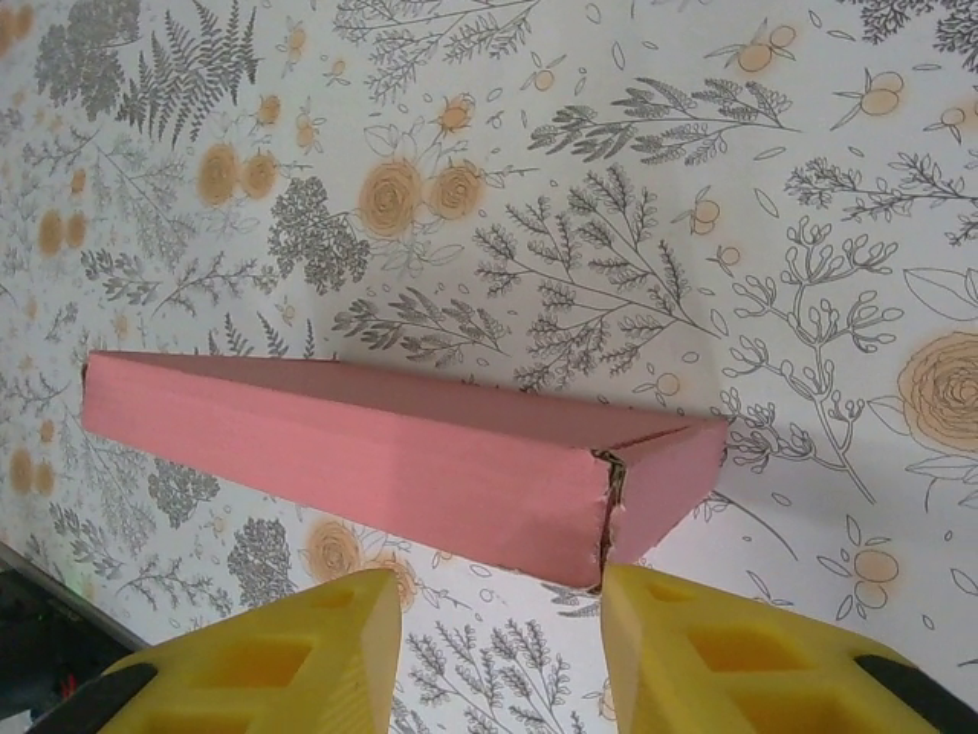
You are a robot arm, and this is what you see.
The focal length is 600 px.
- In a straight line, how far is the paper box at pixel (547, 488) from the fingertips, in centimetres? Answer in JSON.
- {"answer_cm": 3.3}
